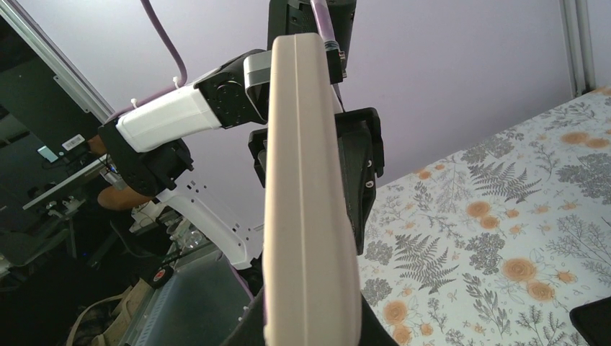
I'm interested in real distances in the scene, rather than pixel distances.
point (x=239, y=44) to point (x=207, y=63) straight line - 8.7 centimetres
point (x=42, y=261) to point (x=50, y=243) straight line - 19.5 centimetres
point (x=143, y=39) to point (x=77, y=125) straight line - 34.4 centimetres
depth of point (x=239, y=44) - 68.5 centimetres
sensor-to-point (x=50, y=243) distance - 270.7 centimetres
